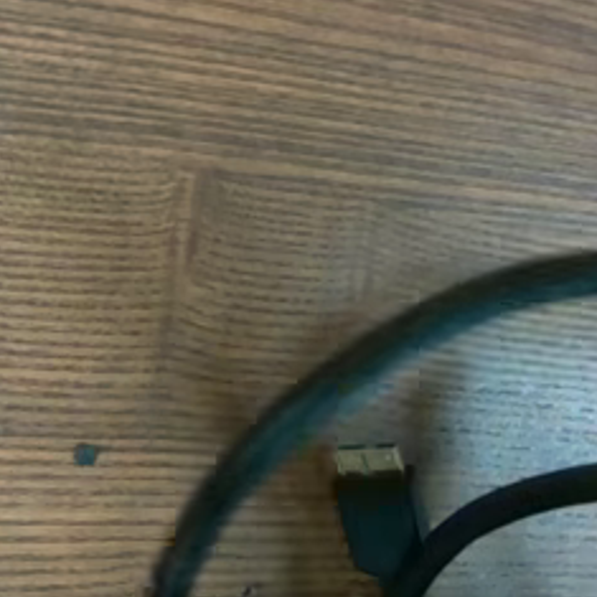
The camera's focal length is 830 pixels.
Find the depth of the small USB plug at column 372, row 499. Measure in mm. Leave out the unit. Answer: 157
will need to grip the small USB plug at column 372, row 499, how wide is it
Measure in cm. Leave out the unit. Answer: 1.4
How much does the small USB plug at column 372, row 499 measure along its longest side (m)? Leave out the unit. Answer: 0.027
